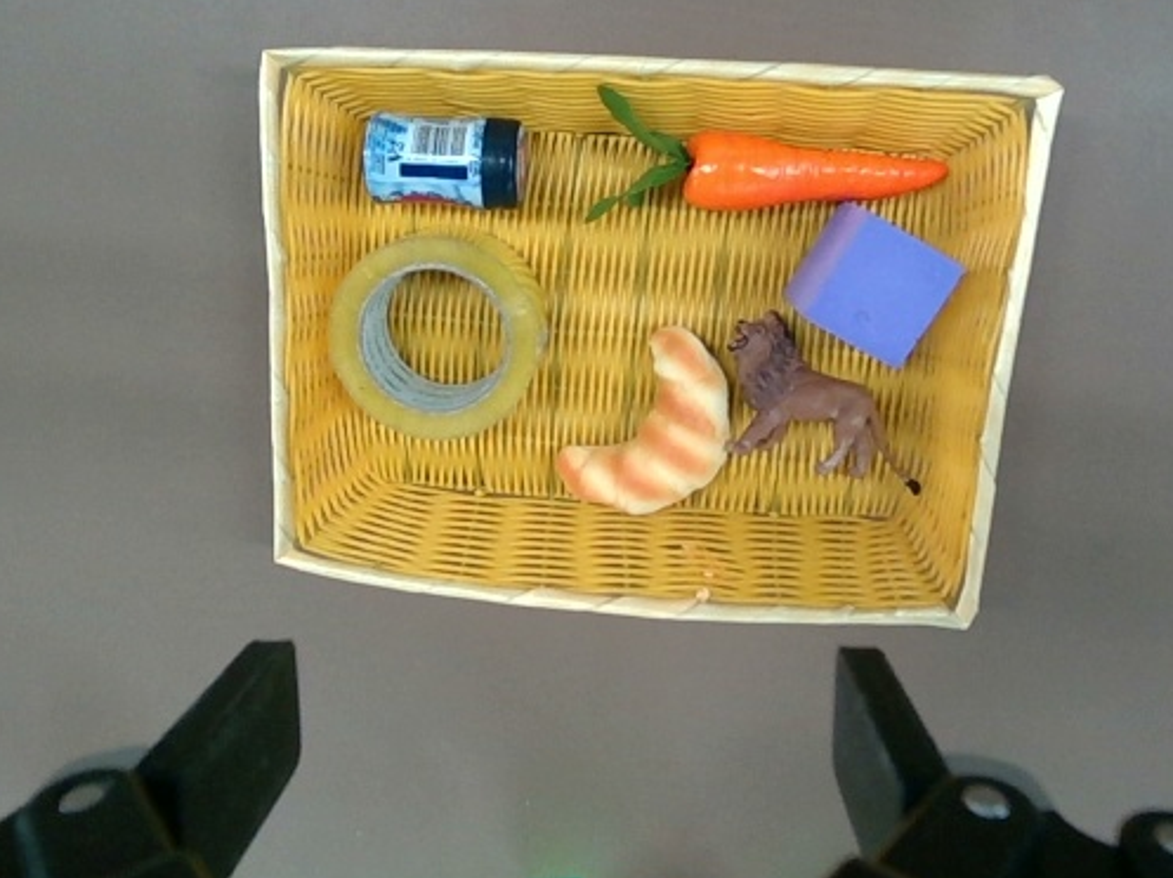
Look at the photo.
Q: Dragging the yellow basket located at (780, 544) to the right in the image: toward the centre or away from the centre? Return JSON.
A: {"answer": "away from the centre"}
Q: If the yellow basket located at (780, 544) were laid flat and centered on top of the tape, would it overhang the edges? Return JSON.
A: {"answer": "yes"}
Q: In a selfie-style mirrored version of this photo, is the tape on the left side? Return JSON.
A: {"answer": "no"}
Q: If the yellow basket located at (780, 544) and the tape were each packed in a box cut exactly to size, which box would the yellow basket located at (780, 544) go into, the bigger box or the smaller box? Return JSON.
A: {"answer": "the bigger box"}
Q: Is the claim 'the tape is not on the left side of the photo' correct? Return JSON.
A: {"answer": "no"}
